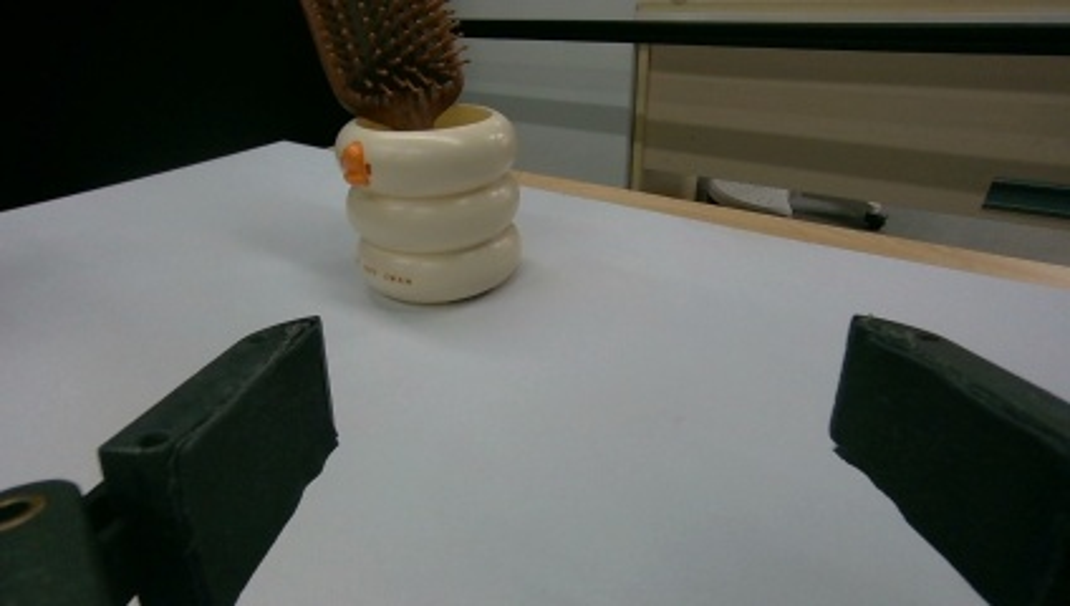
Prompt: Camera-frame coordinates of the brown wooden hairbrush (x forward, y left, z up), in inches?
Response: 12.0, 3.2, 5.6

